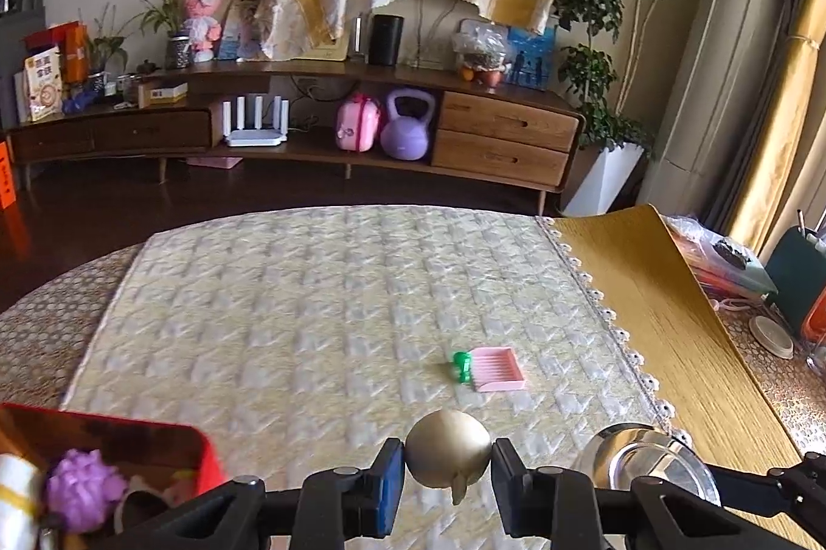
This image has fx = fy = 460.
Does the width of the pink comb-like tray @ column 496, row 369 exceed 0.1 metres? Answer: no
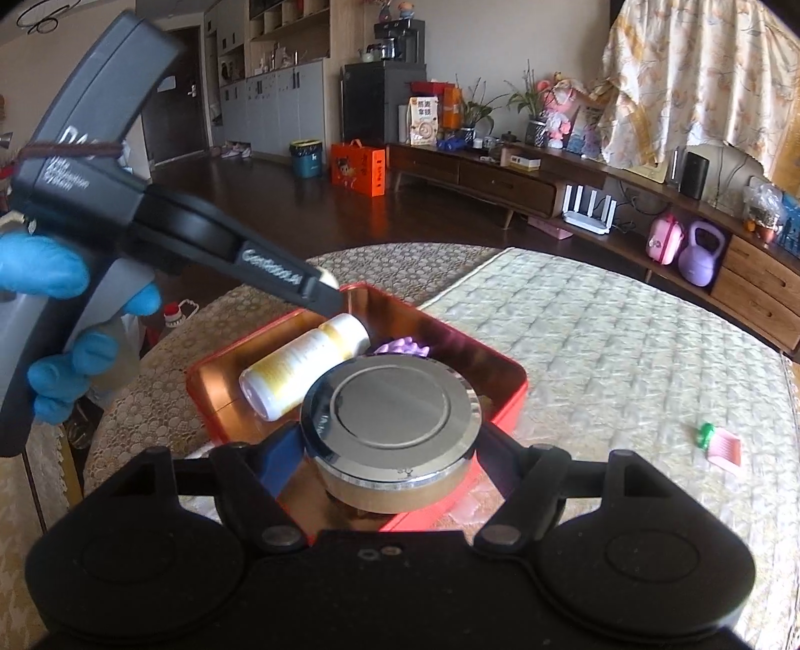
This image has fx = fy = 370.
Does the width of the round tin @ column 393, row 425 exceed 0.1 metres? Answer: no
